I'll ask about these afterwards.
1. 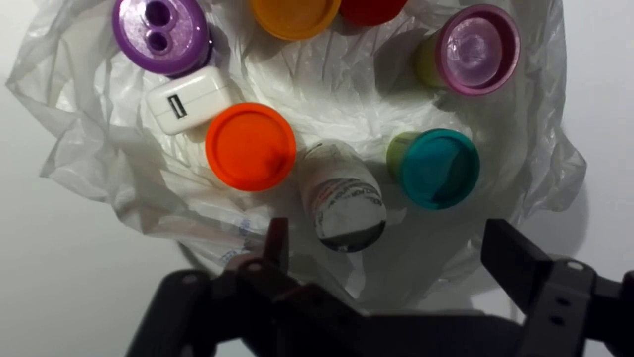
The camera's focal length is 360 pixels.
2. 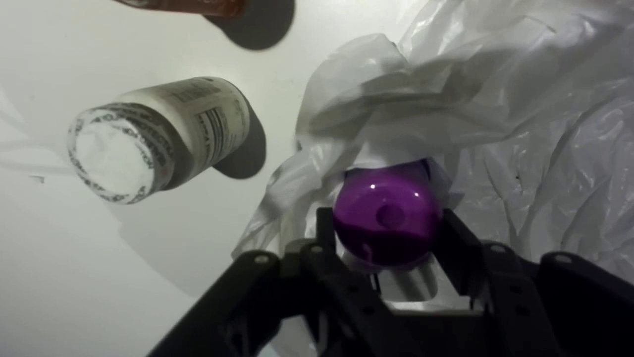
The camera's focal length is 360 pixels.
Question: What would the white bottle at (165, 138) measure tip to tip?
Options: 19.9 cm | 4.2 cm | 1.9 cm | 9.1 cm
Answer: 9.1 cm

